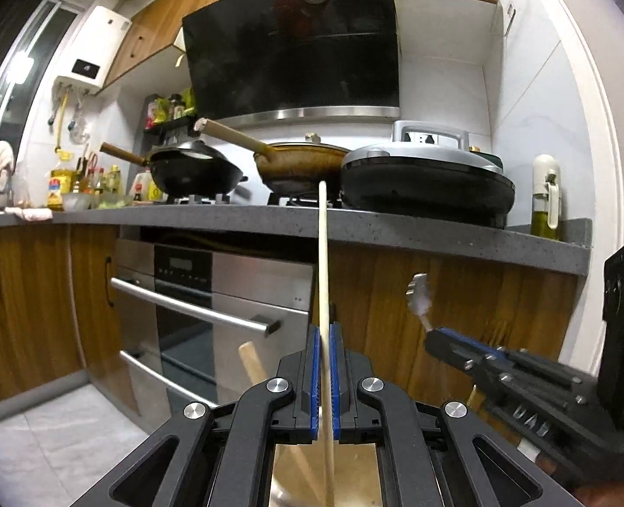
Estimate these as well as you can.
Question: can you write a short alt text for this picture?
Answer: a gripper holds a thin wooden stick upright in a kitchen with pans on the counter and wooden cabinets below.

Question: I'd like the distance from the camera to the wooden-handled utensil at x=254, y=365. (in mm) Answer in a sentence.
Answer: The camera is 130mm from the wooden-handled utensil at x=254, y=365.

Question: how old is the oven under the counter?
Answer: can't tell from the photo

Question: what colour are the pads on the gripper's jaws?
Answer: blue

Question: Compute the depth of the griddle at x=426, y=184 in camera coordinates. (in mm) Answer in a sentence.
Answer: It's 305mm away.

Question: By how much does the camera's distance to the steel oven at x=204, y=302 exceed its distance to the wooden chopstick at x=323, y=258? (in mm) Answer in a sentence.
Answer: It's 337mm deeper.

